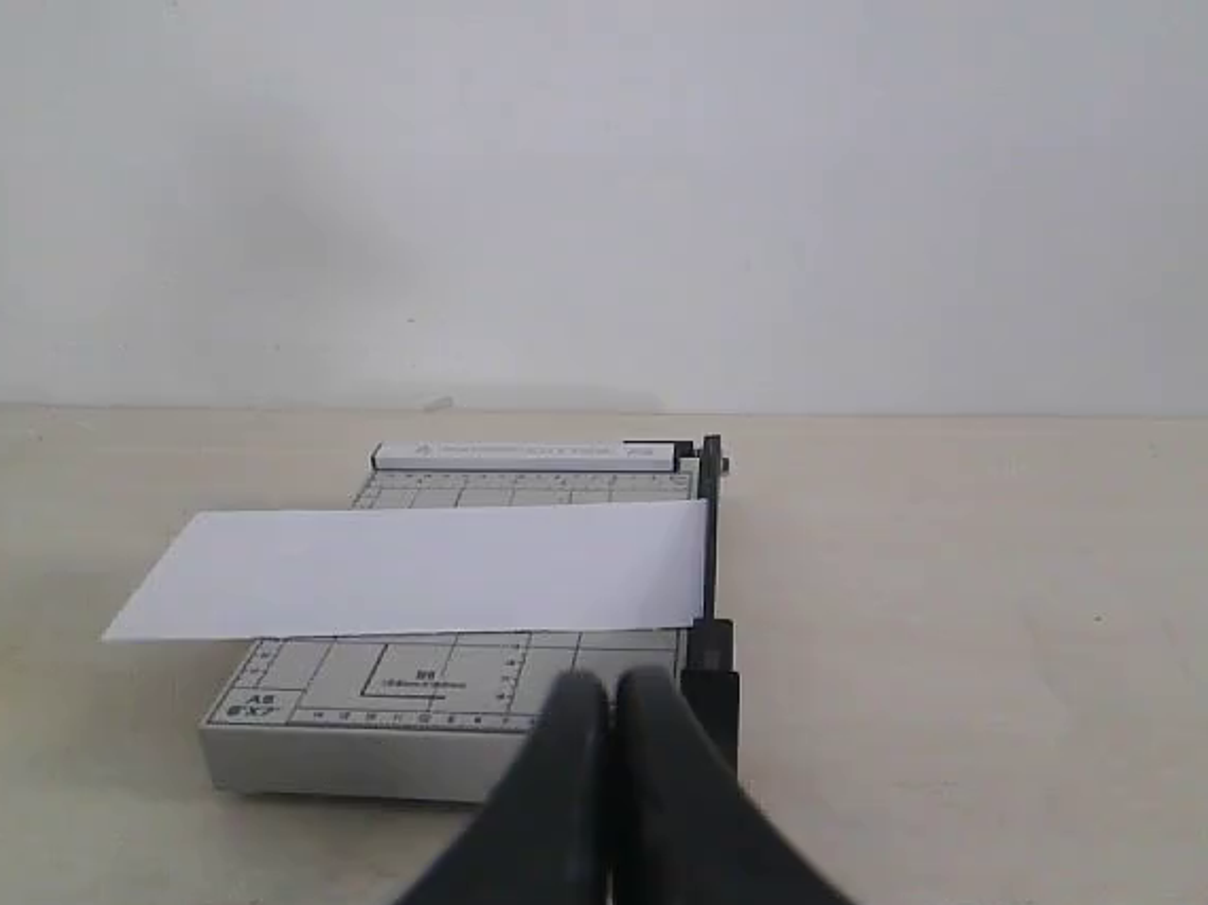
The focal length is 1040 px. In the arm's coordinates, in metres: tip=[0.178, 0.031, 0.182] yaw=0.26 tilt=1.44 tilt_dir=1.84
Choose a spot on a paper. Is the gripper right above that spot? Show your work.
Paper: pixel (522, 566)
Going straight down, the gripper lands: below the image
Offset right in the image ≈ -0.049 m
Offset up in the image ≈ 0.303 m
Image right, in the arm's axes = (cos(yaw), sin(yaw)) = (cos(0.26), sin(0.26)) = (0.966, 0.257)
Image up, in the arm's axes = (-sin(yaw), cos(yaw)) = (-0.257, 0.966)
Move = offset right × image right + offset up × image up = -0.049 × (0.966, 0.257) + 0.303 × (-0.257, 0.966) = (-0.125, 0.280) m
Target = tip + move = (0.178, 0.031) + (-0.125, 0.280) = (0.053, 0.311) m
Distance to move = √((-0.125)² + 0.280²) = 0.307 m
Lined up (within 0.02 m)? 0.307 ≥ 0.02, so no
